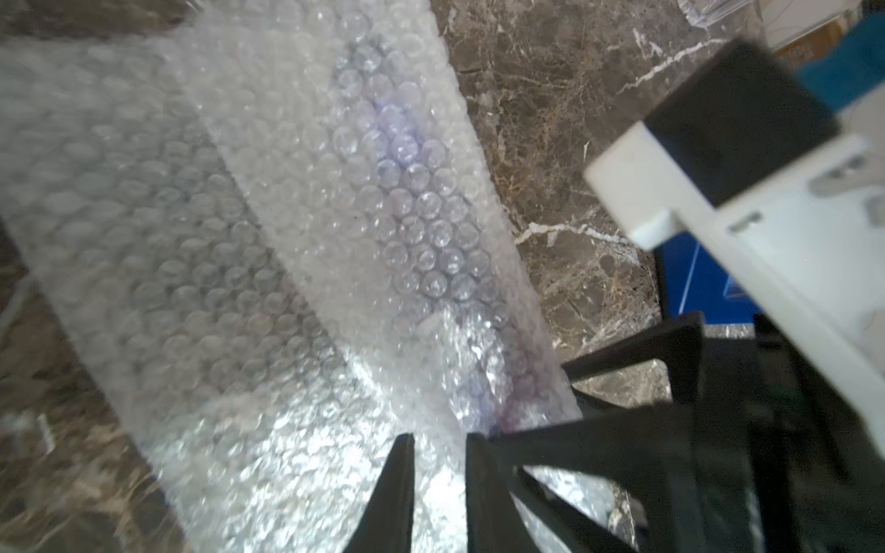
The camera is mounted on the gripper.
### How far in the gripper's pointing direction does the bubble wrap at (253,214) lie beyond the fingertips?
Estimated 2.8 in.

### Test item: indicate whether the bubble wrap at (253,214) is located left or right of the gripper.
Left.

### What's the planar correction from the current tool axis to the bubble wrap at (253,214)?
Go 3.2 in left and 2.0 in up.

